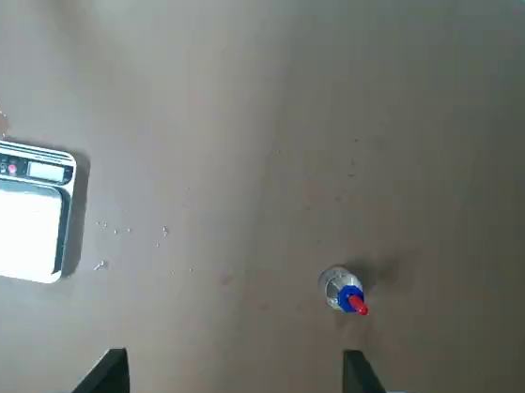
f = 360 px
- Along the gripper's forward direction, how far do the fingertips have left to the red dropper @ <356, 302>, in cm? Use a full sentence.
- The approach-axis offset between the TCP and the red dropper @ <356, 302> is 32 centimetres.
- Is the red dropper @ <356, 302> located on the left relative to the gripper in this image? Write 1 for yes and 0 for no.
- 0
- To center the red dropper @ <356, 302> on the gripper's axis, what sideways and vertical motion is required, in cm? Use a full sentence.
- The alignment correction needed for the red dropper @ <356, 302> in the gripper's frame is 14 centimetres right and 8 centimetres down.
